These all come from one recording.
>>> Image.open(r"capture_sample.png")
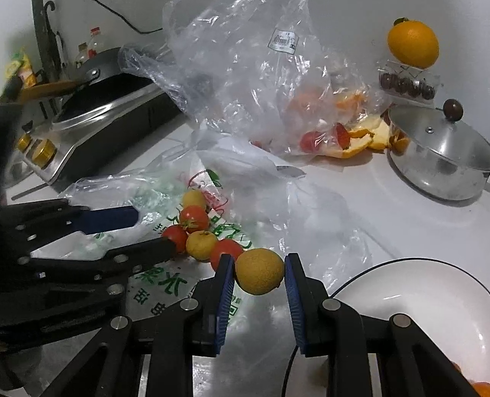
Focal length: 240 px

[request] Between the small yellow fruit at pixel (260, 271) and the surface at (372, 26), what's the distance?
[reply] 20.6 inches
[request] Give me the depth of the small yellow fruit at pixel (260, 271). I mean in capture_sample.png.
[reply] 4.2 inches
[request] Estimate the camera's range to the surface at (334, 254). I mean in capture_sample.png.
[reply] 6.8 inches
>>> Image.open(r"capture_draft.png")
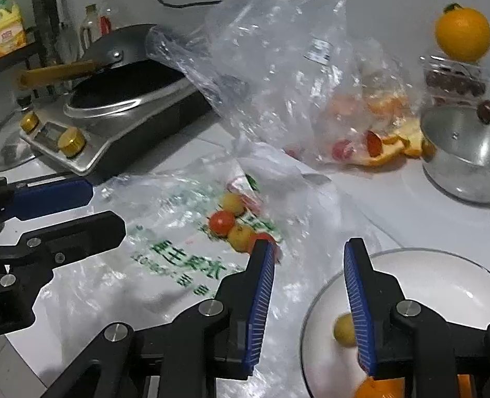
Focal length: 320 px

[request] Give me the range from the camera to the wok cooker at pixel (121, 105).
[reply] 17.8 inches
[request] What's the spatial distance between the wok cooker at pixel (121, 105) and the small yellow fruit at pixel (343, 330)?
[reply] 16.7 inches
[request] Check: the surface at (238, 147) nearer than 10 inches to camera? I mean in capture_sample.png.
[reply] yep
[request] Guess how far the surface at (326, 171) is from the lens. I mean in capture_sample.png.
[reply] 10.7 inches
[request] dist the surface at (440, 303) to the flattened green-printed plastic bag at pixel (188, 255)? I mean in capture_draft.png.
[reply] 9.6 inches
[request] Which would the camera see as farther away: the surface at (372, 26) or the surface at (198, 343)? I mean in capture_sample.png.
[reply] the surface at (372, 26)
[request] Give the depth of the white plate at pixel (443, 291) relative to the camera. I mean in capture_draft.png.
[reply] 8.9 inches
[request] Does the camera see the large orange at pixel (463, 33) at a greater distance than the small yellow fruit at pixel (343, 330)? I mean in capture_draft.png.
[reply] yep
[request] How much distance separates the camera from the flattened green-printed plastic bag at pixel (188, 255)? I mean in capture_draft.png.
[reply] 12.9 inches
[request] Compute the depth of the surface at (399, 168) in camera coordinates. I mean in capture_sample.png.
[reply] 9.6 inches
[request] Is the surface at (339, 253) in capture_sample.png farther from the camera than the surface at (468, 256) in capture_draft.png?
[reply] nope
